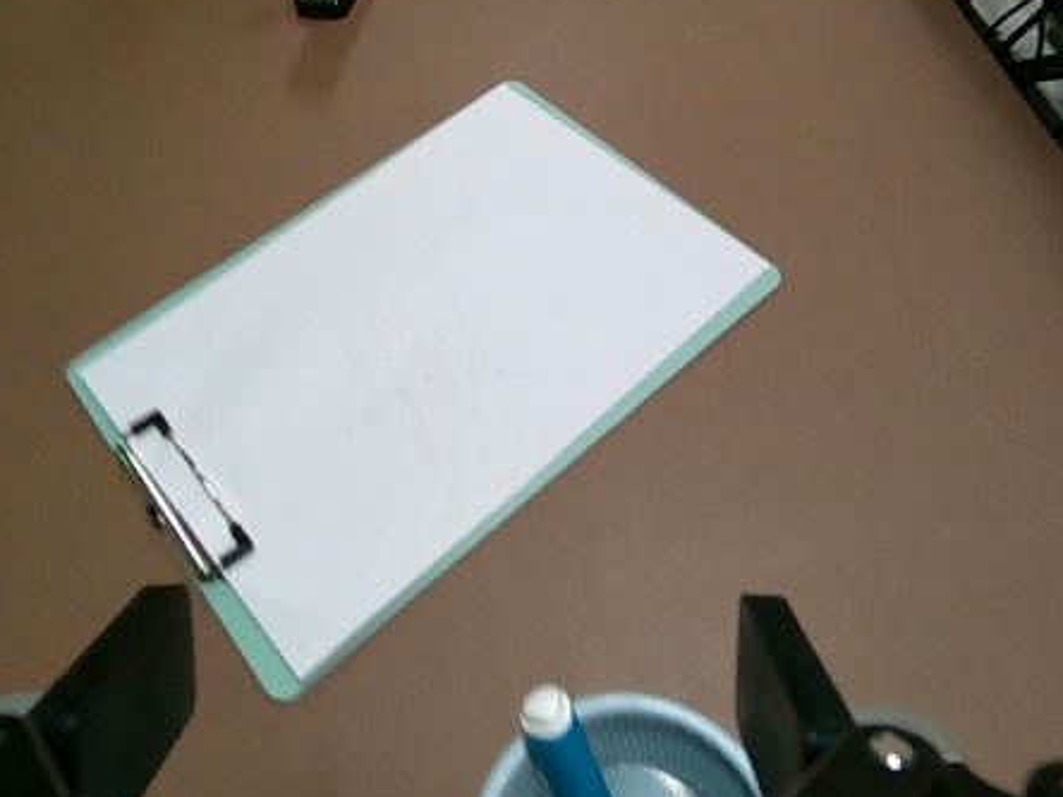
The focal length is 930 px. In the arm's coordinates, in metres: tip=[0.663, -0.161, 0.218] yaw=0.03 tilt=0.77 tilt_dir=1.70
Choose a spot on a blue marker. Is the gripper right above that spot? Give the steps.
Blue marker: pixel (559, 745)
Going straight down, the gripper lands at: (534, 738)
Offset right in the picture ≈ 0.007 m
Offset up in the picture ≈ -0.001 m
Picture right, in the arm's axes = (cos(yaw), sin(yaw)) = (cos(0.03), sin(0.03)) = (1.000, 0.030)
Picture up, in the arm's axes = (-sin(yaw), cos(yaw)) = (-0.030, 1.000)
Move = offset right · picture right + offset up · picture up = 0.007 · (1.000, 0.030) + (-0.001) · (-0.030, 1.000) = (0.007, -0.001) m
New position = tip + move = (0.663, -0.161) + (0.007, -0.001) = (0.670, -0.162) m
Length of the move = √(0.007² + (-0.001)²) = 0.007 m
Lined up (within 0.02 m)? 0.007 < 0.02, so yes
